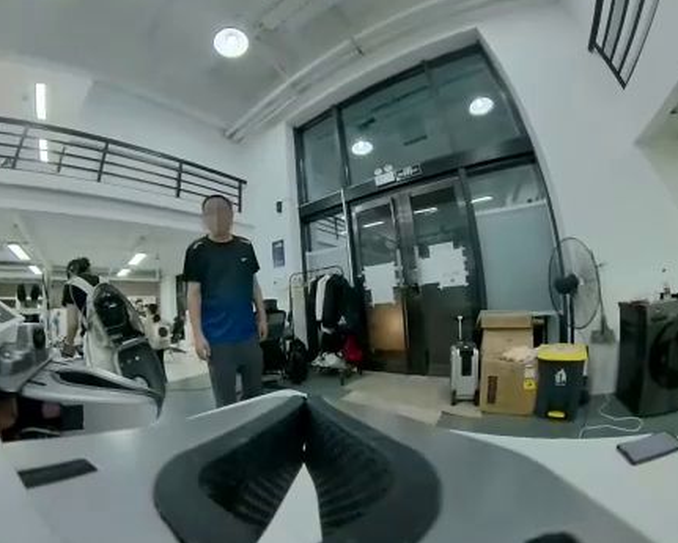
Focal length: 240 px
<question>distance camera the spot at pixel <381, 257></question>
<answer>3289 millimeters.</answer>
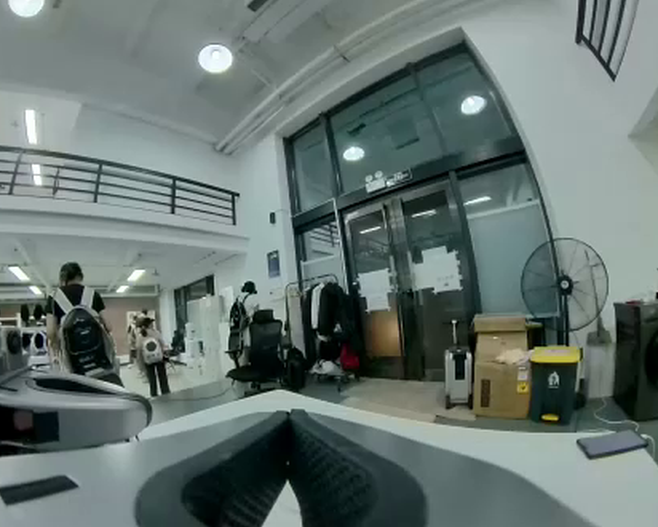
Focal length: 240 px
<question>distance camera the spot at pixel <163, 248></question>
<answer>3530 millimeters.</answer>
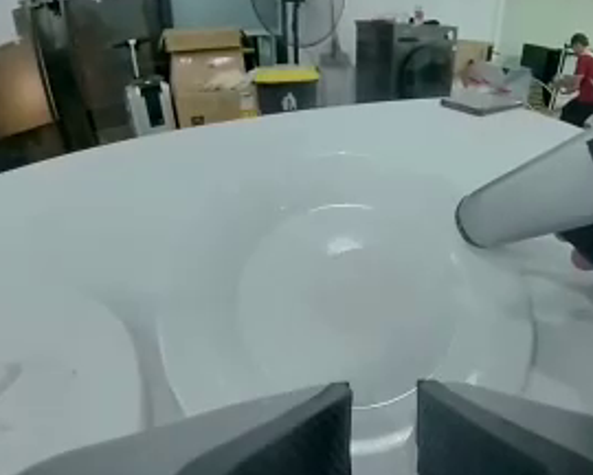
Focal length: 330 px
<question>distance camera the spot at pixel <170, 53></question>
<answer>2015 millimeters.</answer>
